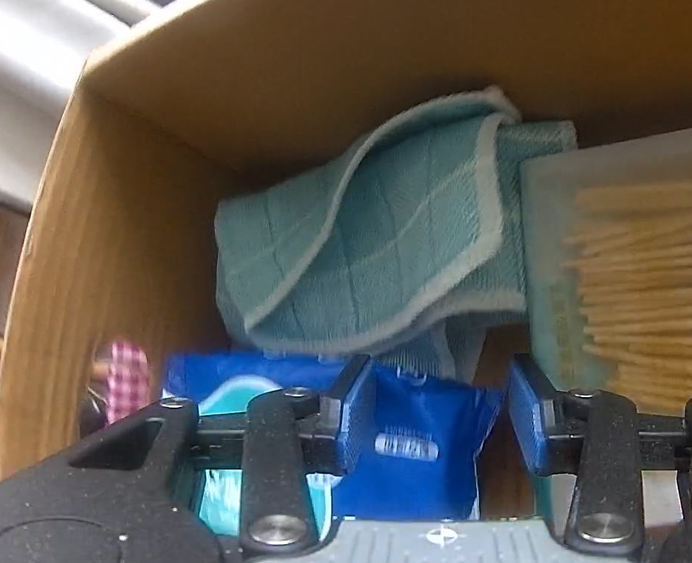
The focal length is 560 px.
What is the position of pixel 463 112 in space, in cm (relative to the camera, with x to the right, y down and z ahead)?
(3.2, -4.7, 14.7)

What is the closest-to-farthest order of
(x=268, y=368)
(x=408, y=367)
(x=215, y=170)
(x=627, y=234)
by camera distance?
(x=627, y=234)
(x=408, y=367)
(x=268, y=368)
(x=215, y=170)

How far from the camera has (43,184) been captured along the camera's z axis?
0.616ft

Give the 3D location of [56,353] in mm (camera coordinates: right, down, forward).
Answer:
(-111, 29, 192)

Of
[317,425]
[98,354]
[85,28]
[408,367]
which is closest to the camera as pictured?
[317,425]

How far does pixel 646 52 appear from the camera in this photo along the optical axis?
113 millimetres

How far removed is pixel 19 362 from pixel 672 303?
0.214 meters

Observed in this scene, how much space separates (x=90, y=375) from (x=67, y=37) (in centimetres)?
88.8

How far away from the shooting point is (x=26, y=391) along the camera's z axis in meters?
0.181

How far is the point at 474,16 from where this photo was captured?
0.391 ft

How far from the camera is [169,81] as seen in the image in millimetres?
178

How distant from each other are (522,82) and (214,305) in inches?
6.56

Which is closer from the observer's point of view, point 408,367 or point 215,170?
point 408,367

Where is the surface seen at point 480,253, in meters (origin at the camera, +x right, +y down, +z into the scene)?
(0.033, -0.007, 0.138)

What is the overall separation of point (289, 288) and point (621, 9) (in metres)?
0.137

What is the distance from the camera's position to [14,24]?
771 millimetres

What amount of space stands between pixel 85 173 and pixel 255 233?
72mm

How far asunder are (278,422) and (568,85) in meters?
0.111

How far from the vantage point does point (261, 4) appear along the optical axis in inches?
5.22

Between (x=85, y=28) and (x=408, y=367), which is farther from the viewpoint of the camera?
(x=85, y=28)

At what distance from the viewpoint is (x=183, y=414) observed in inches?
3.78

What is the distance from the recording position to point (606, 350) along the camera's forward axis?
0.464 feet
